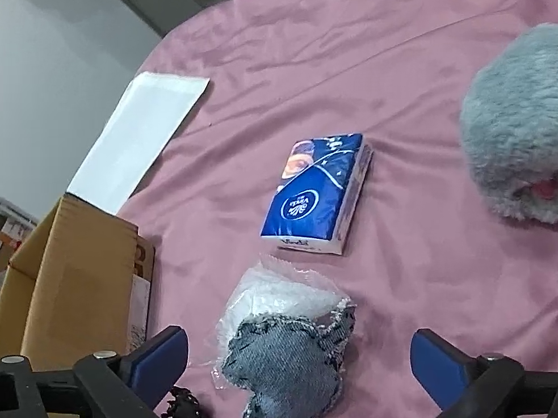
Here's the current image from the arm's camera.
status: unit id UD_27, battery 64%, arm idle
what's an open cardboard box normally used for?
Storing or shipping things

how long the blue tissue pack near (x=319, y=194) is? Round it.
Probably 7 centimetres.

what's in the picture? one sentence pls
A gripper is over a pink cloth holding a blue and white packet, a piece of denim by a clear plastic bag, a fluffy grey item, a white paper-like sheet and an open cardboard box.

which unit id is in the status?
UD_27

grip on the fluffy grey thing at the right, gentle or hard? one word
Gentle

